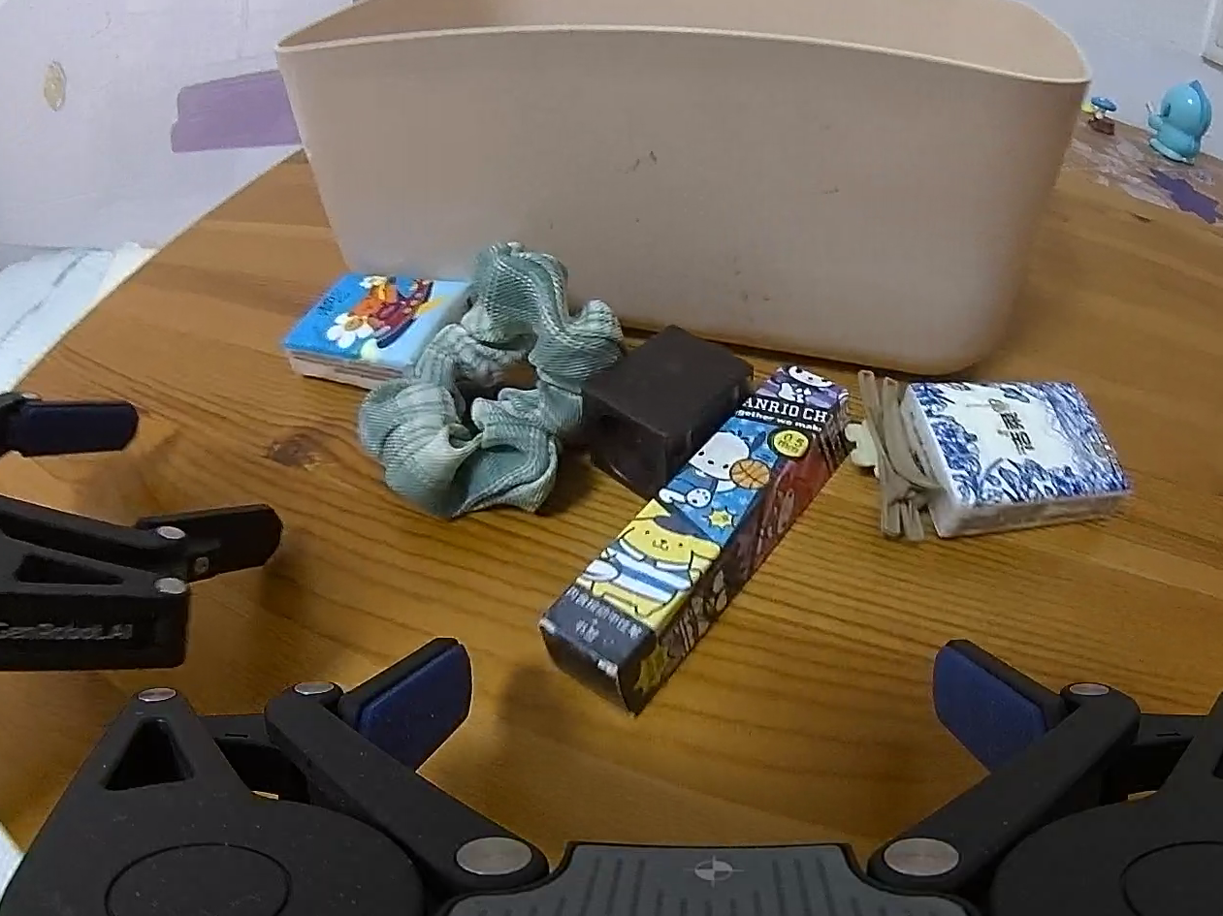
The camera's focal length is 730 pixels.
From the camera's view, does putting your hand on the left side of the green scrunchie and pushing move the green scrunchie toward the blue figurine?
A) no
B) yes
-> B)
To photograph it on a seamless paper sweep, which of the dark brown block seen at 664,410 or the beige plastic bin seen at 689,158 would need the shorter sheet?
A) the beige plastic bin
B) the dark brown block
-> B)
If this were one lens of a stereo pair, which would show the smaller disparity between left and right images: the blue figurine or the blue cartoon tissue pack seen at 373,328?
A) the blue figurine
B) the blue cartoon tissue pack
-> A)
Which side edge, left or right, could the blue figurine reach only after the longer sideways trip?
A) right
B) left
-> B)
If a laser pointer held at the blue-white tissue pack seen at 1013,454 put its dot on the green scrunchie, in which direction across the image was it shining, right or left?
A) left
B) right
-> A)
To blur out the blue-white tissue pack seen at 1013,454 for privacy, which half of the image should I blur, right or left?
A) right
B) left
-> A)
